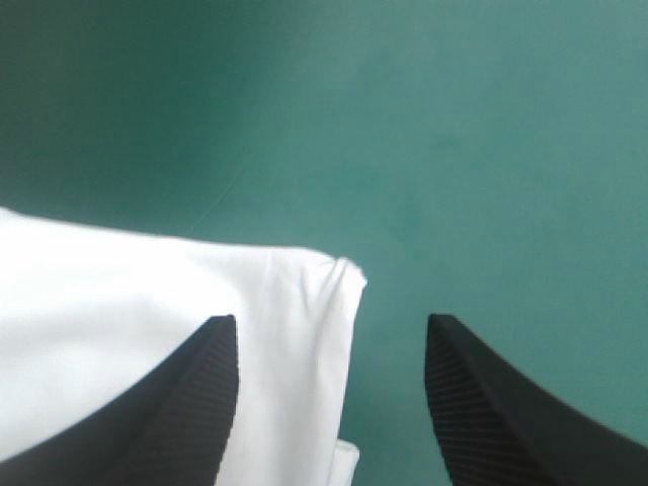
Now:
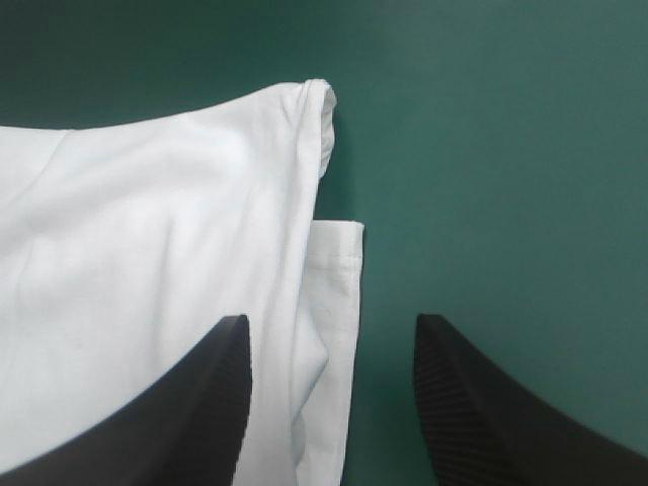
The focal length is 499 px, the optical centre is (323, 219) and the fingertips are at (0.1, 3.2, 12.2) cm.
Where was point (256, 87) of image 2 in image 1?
[268, 241]
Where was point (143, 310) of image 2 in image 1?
out of view
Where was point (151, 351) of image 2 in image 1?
out of view
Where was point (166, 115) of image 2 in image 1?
[150, 233]
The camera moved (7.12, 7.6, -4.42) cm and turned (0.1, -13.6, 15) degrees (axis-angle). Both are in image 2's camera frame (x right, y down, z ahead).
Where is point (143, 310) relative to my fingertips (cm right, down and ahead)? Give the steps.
In image 1: out of view, so can't triangulate
Depth by eye ≈ 25.4 cm
Right of the camera = (x - centre x) * depth / focal length = (143 - 323) * 25.4 / 499 = -9.2 cm
Down from the camera = (y - centre y) * depth / focal length = (310 - 219) * 25.4 / 499 = 4.6 cm
From the fingertips = (right, down, depth) - fingertips = (-9.2, 4.6, 25.4) - (0.1, 3.2, 12.2) = (-9.3, 1.4, 13.2) cm
Is that point where the fingertips would close? no
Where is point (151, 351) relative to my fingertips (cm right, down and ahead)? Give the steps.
In image 1: out of view, so can't triangulate
Depth by eye ≈ 24.6 cm
Right of the camera = (x - centre x) * depth / focal length = (151 - 323) * 24.6 / 499 = -8.5 cm
Down from the camera = (y - centre y) * depth / focal length = (351 - 219) * 24.6 / 499 = 6.5 cm
From the fingertips = (right, down, depth) - fingertips = (-8.5, 6.5, 24.6) - (0.1, 3.2, 12.2) = (-8.6, 3.3, 12.4) cm
Is that point where the fingertips would close? no
